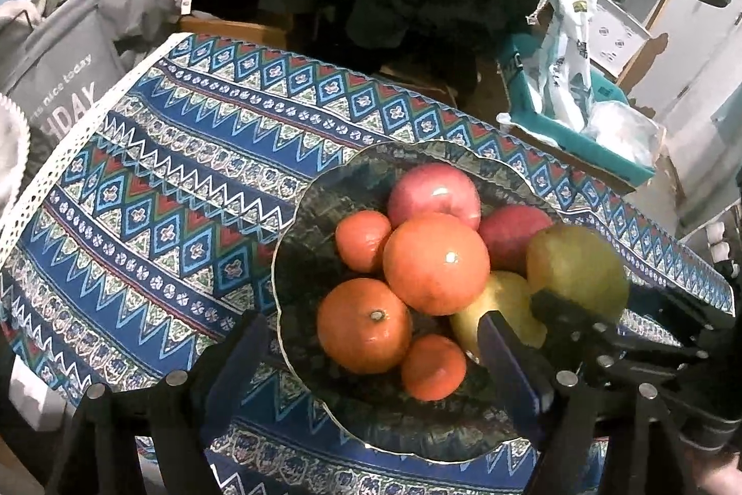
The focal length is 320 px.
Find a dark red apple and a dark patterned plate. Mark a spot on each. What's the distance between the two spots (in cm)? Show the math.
Dark red apple: at (437, 186), depth ≈ 21.8 cm
Dark patterned plate: at (459, 427), depth ≈ 20.0 cm
Offset in the image plane ≈ 18.4 cm
Depth offset = 21.8 − 20.0 = 1.8 cm
Straight-line distance = √(offset in the image plane² + depth offset²) = √(18.4² + 1.8²) = 18.5 cm
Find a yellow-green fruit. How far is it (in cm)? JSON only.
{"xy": [571, 260], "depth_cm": 15.4}
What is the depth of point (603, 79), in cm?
54.1
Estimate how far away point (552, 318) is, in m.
0.14
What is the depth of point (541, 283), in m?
0.16
